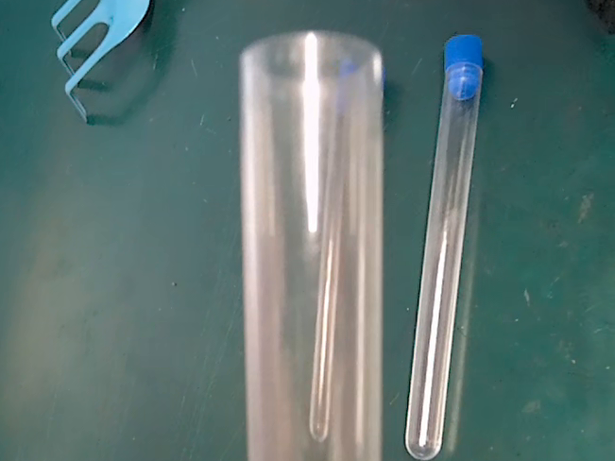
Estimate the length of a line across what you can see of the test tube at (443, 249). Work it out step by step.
Real size ≈ 15.8 cm
Opposite edges: (421, 459), (466, 35)
Size in the image = sqrt((466 - 421)^2 + (459 - 35)^2) = 426 px
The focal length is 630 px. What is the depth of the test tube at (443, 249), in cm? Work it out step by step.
Distance = focal length * real size / size in the image = 630 * 15.8 / 426 = 23.4 cm
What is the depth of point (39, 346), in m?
0.392
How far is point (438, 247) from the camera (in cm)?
25.3
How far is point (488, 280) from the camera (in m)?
0.242
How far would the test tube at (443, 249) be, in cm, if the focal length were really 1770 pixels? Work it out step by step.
Distance = focal length * real size / size in the image = 1770 * 15.8 / 426 = 65.6 cm
